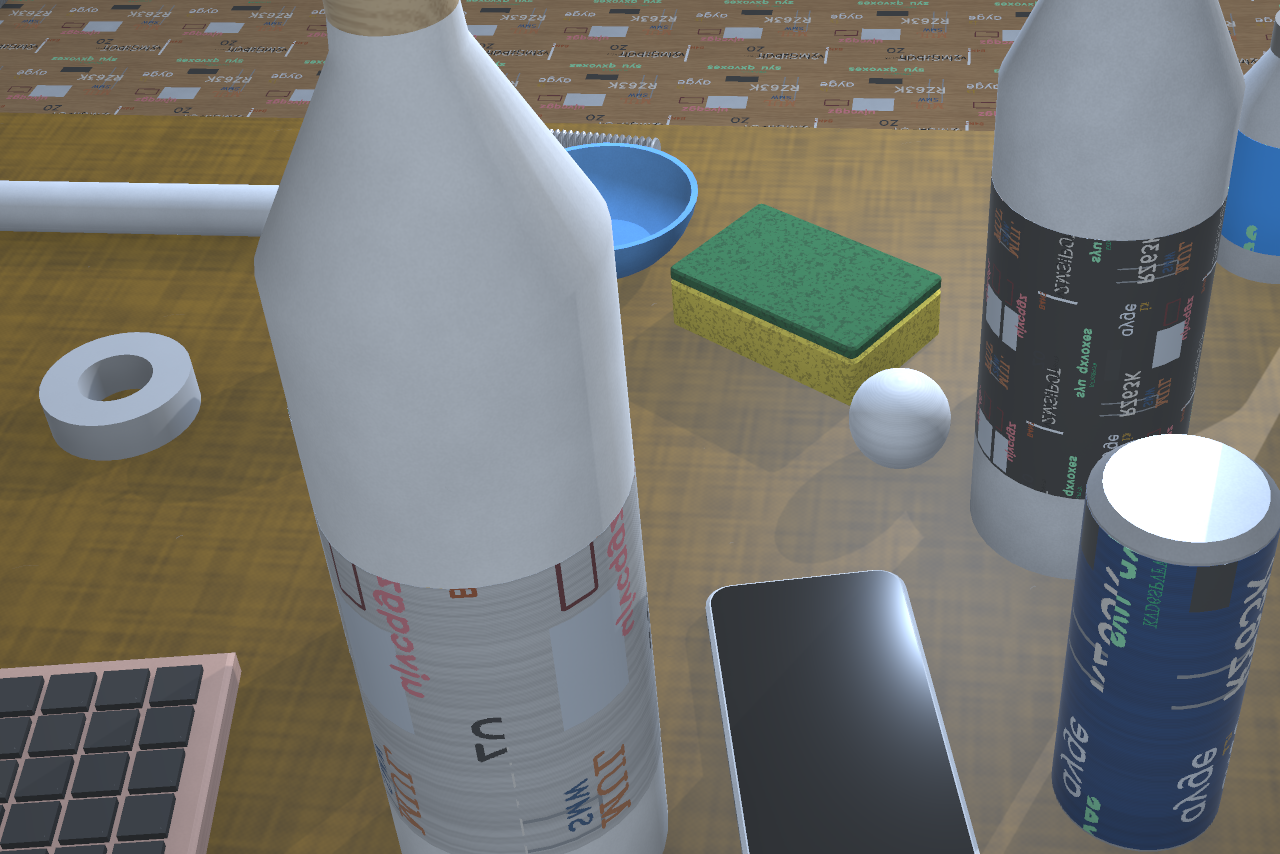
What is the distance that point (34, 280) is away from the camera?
854 mm

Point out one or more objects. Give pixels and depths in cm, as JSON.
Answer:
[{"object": "can", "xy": [1161, 637], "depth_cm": 49.5}]

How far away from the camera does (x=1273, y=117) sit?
73.7 cm

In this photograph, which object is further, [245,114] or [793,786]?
[245,114]

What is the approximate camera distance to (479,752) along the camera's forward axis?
493 millimetres

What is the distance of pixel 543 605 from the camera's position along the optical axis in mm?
462

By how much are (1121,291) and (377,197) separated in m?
0.28

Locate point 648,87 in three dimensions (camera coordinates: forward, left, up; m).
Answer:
(2.638, -0.013, 0.504)

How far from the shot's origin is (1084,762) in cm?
54.6

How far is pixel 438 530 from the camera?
0.44 metres

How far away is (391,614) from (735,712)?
6.99 inches

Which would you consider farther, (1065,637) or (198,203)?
(198,203)

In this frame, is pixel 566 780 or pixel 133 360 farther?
pixel 133 360

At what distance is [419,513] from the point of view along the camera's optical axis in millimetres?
436

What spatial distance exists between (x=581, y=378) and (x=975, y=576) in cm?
27.5

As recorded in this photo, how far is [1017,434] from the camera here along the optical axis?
0.62 meters

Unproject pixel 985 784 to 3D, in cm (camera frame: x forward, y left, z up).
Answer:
(58.5, -11.4, -11.8)

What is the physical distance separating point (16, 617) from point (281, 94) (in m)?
2.13
